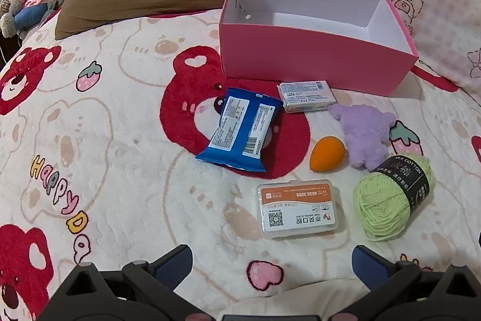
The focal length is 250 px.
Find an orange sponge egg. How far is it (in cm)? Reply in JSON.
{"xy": [326, 154], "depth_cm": 30.5}
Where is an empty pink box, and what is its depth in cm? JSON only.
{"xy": [300, 53], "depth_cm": 30.6}
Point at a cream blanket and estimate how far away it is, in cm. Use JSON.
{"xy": [100, 183], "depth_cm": 28.1}
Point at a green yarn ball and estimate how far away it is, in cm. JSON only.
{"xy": [394, 197], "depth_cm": 24.9}
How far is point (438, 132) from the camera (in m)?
0.368
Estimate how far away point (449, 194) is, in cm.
32.8
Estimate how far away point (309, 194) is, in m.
0.279
